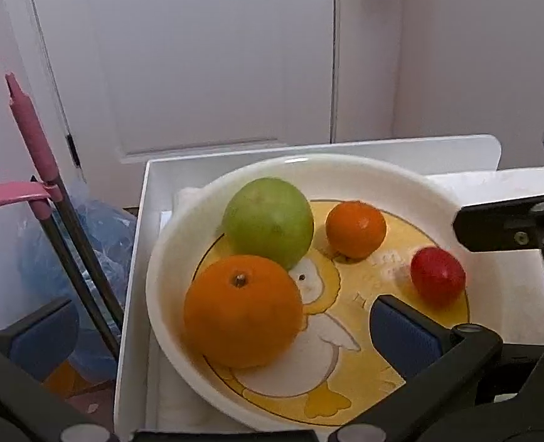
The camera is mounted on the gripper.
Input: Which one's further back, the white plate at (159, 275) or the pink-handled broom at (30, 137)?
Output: The pink-handled broom
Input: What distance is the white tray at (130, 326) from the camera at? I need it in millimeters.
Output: Approximately 211 millimeters
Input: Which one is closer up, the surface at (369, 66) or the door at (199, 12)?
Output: The door at (199, 12)
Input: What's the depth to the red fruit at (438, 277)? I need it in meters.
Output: Approximately 0.245 meters
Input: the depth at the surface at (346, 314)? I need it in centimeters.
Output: Approximately 25.7 centimeters
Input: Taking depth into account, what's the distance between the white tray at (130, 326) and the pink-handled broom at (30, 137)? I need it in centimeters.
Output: Approximately 25.8 centimeters
